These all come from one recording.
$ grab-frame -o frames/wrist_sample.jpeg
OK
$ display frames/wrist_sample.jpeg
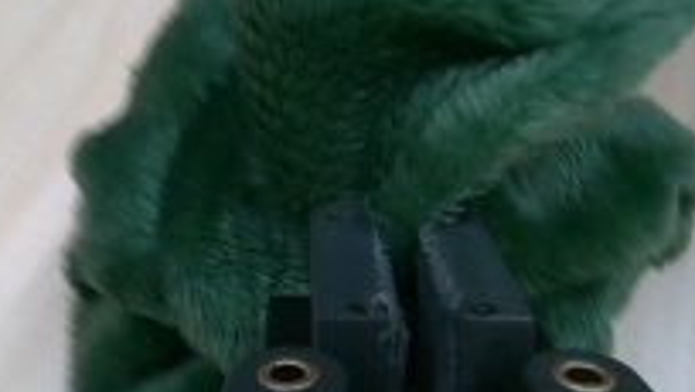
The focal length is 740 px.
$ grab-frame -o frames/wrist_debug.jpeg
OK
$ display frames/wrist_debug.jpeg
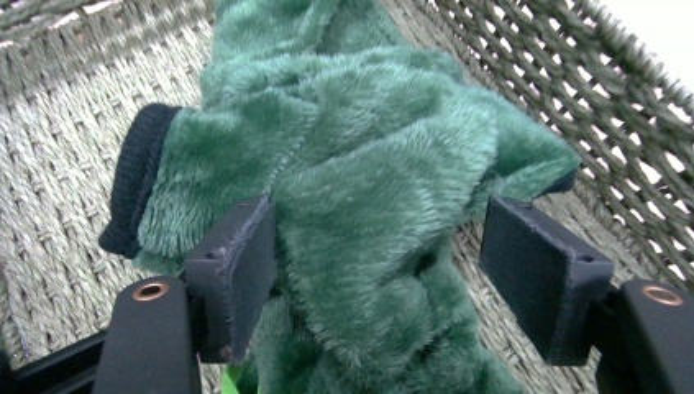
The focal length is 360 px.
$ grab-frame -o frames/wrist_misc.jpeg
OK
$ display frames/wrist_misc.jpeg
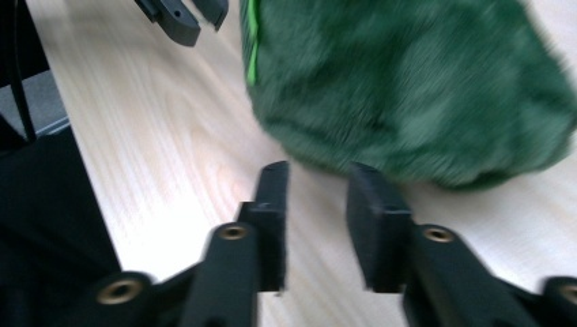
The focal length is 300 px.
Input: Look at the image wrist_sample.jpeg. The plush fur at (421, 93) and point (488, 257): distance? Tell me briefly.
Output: approx 24 mm
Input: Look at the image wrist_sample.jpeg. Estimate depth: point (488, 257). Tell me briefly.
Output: 90 mm from the camera.
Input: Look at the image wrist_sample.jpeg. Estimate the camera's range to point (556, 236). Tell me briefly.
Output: Estimated at 116 mm.
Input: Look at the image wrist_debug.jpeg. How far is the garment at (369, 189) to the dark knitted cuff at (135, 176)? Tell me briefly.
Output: Around 67 mm.
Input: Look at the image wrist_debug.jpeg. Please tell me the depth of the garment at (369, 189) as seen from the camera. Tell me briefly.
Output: Close to 98 mm.
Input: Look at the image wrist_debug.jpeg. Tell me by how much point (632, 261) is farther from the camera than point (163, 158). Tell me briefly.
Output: Roughly 60 mm farther from the camera.
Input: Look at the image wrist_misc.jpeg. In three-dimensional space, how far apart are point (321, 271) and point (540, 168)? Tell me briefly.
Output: Around 110 mm, point to point.
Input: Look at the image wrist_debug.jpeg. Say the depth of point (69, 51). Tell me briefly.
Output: About 197 mm from the camera.
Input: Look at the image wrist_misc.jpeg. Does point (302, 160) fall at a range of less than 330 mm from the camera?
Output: Yes.
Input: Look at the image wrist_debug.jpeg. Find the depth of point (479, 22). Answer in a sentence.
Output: Point (479, 22) sits about 172 mm away.
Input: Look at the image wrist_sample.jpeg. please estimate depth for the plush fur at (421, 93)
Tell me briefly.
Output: About 100 mm.
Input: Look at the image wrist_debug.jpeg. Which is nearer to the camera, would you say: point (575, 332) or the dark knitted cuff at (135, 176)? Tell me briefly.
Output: Point (575, 332), it seems.
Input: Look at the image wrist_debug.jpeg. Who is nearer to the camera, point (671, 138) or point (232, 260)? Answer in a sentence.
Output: Point (232, 260) is the nearer one.
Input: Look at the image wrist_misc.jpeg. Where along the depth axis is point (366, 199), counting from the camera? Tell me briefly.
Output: 79 mm from the camera.
